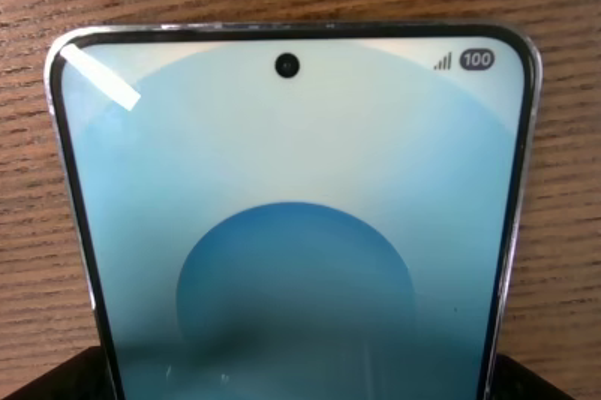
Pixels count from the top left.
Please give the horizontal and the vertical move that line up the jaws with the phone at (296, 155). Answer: Just 0.0 in to the left and 1.8 in up.
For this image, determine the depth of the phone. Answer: About 3.0 in from the camera.
